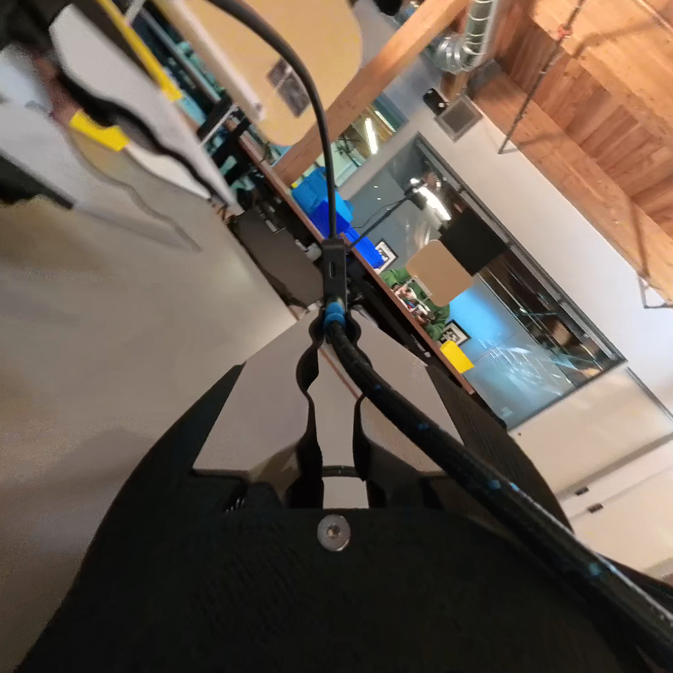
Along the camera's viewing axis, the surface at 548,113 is 316 cm out.
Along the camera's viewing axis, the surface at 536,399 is 354 cm out.
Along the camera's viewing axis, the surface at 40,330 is 14 cm out.
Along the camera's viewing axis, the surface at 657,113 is 201 cm out.
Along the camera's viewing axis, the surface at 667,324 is 310 cm out.
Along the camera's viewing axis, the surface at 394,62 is 241 cm out.
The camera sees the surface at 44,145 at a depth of 13 cm.
